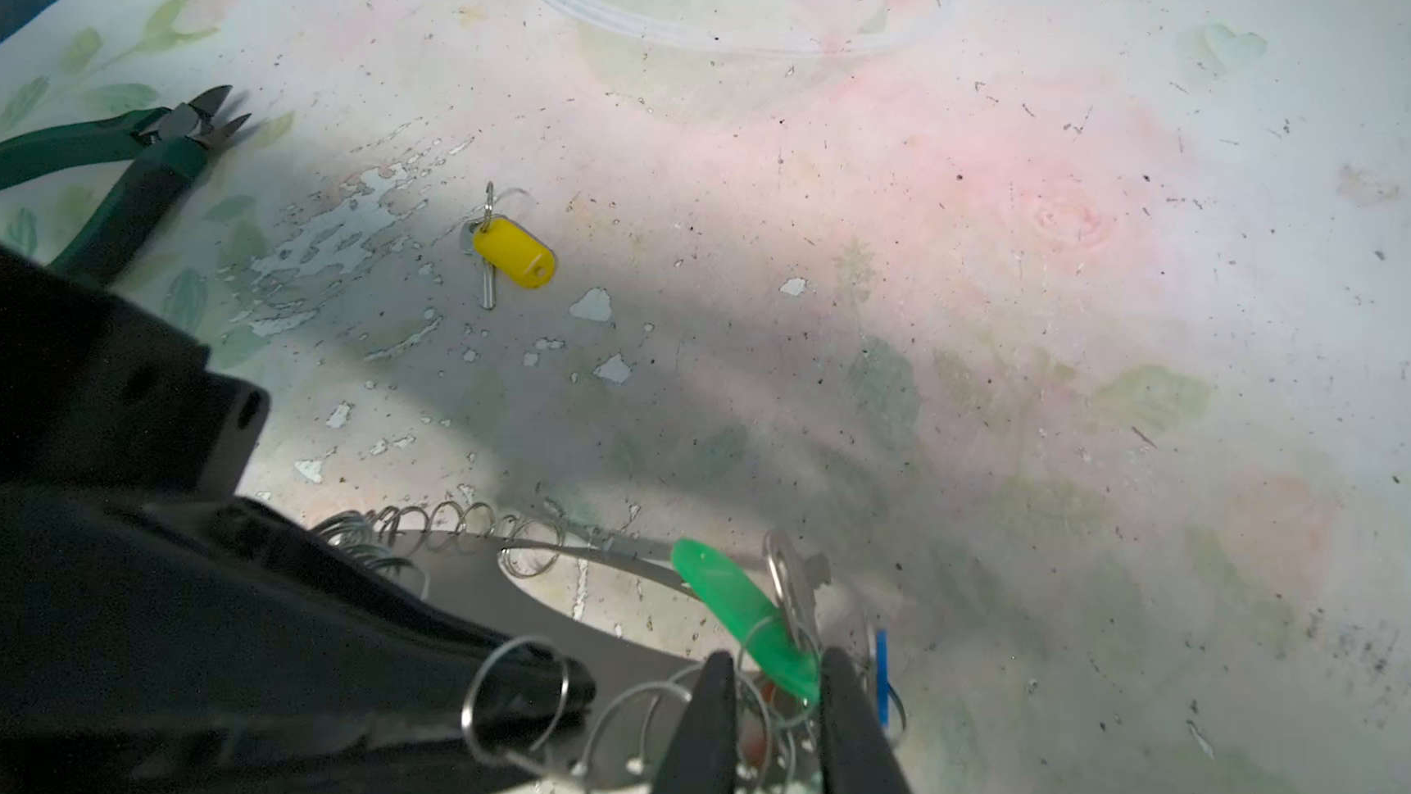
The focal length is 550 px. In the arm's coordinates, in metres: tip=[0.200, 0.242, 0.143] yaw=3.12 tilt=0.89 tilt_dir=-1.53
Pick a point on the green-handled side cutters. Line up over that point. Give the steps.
Green-handled side cutters: pixel (175, 129)
Spot straight below the gripper: (795, 652)
Offset right in the picture: about -0.344 m
Offset up in the picture: about 0.253 m
Picture right, in the arm's axes = (cos(yaw), sin(yaw)) = (cos(3.12), sin(3.12)) = (-1.000, 0.022)
Picture up, in the arm's axes = (-sin(yaw), cos(yaw)) = (-0.022, -1.000)
Move = offset right * picture right + offset up * picture up = -0.344 * (-1.000, 0.022) + 0.253 * (-0.022, -1.000) = (0.338, -0.261) m
Target = tip + move = (0.200, 0.242) + (0.338, -0.261) = (0.538, -0.019) m
Length of the move = sqrt(0.338^2 + (-0.261)^2) = 0.427 m
Lined up before moving (within 0.02 m)? 0.427 >= 0.02, so no
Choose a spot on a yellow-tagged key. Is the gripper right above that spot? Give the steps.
Yellow-tagged key: pixel (514, 255)
Spot straight below the gripper: (795, 652)
Offset right in the picture: about -0.138 m
Offset up in the picture: about 0.170 m
Picture right, in the arm's axes = (cos(yaw), sin(yaw)) = (cos(3.12), sin(3.12)) = (-1.000, 0.022)
Picture up, in the arm's axes = (-sin(yaw), cos(yaw)) = (-0.022, -1.000)
Move = offset right * picture right + offset up * picture up = -0.138 * (-1.000, 0.022) + 0.170 * (-0.022, -1.000) = (0.134, -0.173) m
Target = tip + move = (0.200, 0.242) + (0.134, -0.173) = (0.334, 0.069) m
Length of the move = sqrt(0.134^2 + (-0.173)^2) = 0.219 m
Lined up (within 0.02 m)? 0.219 >= 0.02, so no
